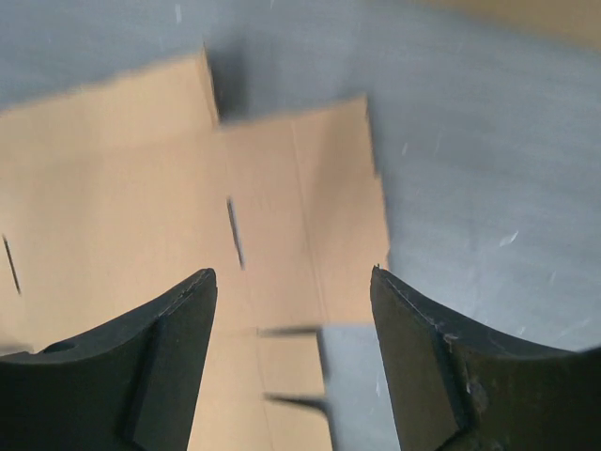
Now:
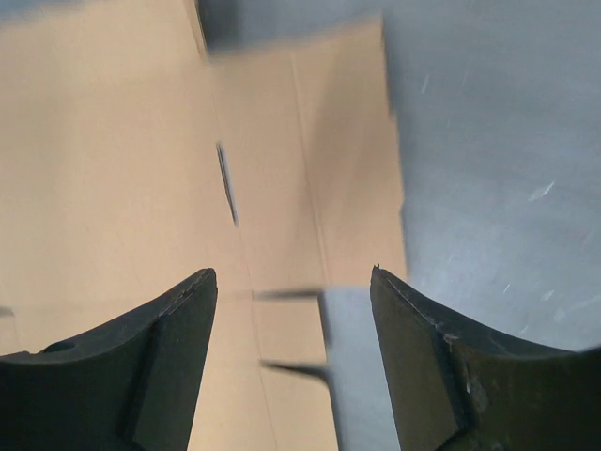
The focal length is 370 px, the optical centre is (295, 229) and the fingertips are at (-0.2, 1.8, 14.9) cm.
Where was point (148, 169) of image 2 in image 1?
[165, 219]
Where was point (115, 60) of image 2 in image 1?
[139, 126]
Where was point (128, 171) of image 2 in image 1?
[147, 220]
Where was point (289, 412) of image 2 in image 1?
[291, 444]
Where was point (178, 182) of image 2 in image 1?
[192, 231]
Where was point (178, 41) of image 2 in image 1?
[195, 111]
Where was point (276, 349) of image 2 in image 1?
[279, 382]
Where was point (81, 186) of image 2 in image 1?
[104, 233]
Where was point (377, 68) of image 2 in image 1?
[363, 135]
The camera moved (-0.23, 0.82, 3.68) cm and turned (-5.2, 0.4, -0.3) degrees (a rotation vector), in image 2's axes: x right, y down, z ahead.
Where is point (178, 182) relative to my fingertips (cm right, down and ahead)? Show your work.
Same point in image 1: (192, 231)
Lens distortion: small
Corrected for the turn = (192, 231) rotated by (5.2, -0.4, 0.3) degrees = (189, 197)
Disparity in y = 197 − 182 = 15 px
Pixels from centre = 197 − 229 = -32 px
Depth = (focal length × move down − pixels from centre × move ahead) ÷ disparity = (370 × 0.82 − (-32) × 3.68) ÷ 15 = (303.4 − (-117.76)) ÷ 15 = 421.16 ÷ 15 = 28.1 cm
Right of the camera = (x − centre x) × depth ÷ focal length = (178 − 295) × 28.1 ÷ 370 = -8.9 cm
Down from the camera = (y − centre y) × depth ÷ focal length = (182 − 229) × 28.1 ÷ 370 = -3.6 cm
Offset = (right, down, depth) − fingertips = (-8.9, -3.6, 28.1) − (-0.2, 1.8, 14.9) = (-8.7, -5.4, 13.2) cm
Between the fingers? no
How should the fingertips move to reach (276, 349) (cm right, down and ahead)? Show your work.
Same point in image 1: (279, 382)
Lens distortion: small
Corrected for the turn = (279, 382) rotated by (5.2, -0.4, 0.3) degrees = (276, 344)
Disparity in y = 344 − 349 = -5 px, too small to triangulate
Depth ≈ 30.7 cm
Right of the camera = (x − centre x) × depth ÷ focal length = (276 − 295) × 30.7 ÷ 370 = -1.6 cm
Down from the camera = (y − centre y) × depth ÷ focal length = (349 − 229) × 30.7 ÷ 370 = 10.0 cm
Offset = (right, down, depth) − fingertips = (-1.6, 10.0, 30.7) − (-0.2, 1.8, 14.9) = (-1.4, 8.2, 15.8) cm
Between the fingers? no
